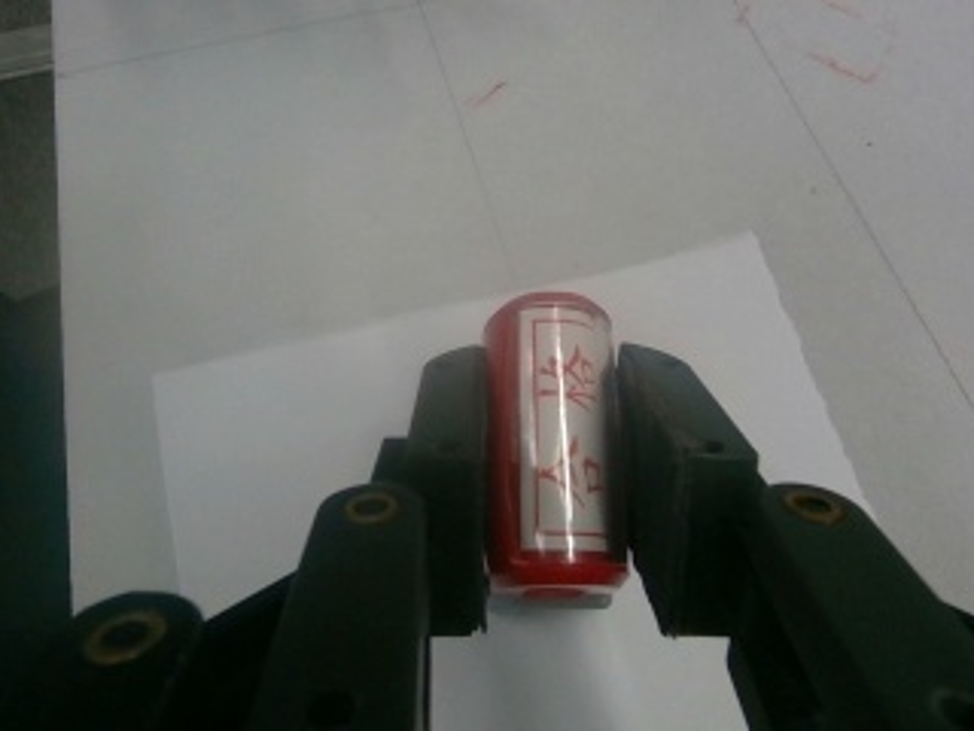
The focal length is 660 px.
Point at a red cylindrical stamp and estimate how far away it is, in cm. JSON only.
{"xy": [558, 543], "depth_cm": 8.3}
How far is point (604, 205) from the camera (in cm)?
17.0
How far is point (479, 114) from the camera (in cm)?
18.1
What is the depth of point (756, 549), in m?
0.068
